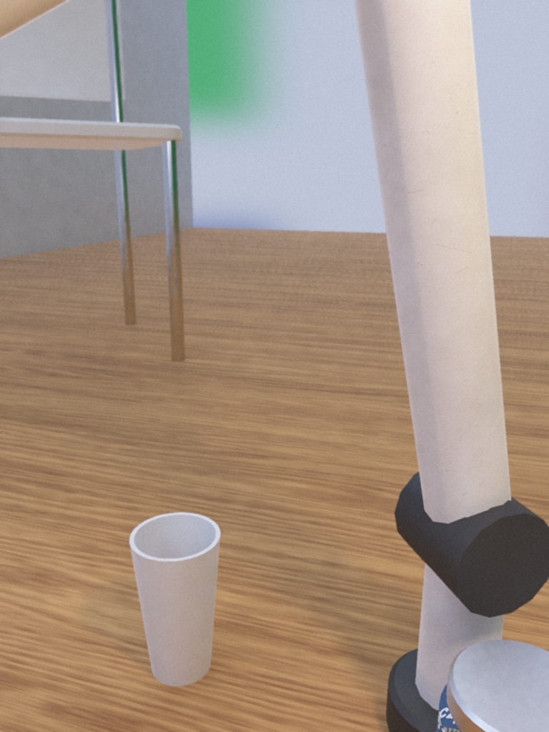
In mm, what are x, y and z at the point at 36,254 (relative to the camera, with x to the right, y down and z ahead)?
(-1186, -555, 3141)

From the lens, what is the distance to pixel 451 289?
31.1 centimetres

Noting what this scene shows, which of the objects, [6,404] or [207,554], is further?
[6,404]

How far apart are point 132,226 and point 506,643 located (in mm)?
4072

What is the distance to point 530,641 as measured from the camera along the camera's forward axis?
0.52m

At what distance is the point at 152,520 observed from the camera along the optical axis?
478mm

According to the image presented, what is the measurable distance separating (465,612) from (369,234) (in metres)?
4.16

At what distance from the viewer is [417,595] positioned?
1.873 ft

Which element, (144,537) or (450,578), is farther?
(144,537)

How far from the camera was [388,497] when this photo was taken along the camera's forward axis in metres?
0.75

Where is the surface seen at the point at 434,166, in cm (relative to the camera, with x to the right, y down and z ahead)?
(7.4, -9.2, 29.1)

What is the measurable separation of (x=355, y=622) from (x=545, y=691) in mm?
267

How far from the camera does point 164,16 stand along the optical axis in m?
4.26

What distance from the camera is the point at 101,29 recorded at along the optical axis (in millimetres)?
1434

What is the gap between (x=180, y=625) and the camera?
1.468 feet

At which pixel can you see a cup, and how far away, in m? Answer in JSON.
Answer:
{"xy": [177, 592], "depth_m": 0.437}

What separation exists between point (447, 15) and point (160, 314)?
1.54m

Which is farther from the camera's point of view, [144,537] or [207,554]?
[144,537]
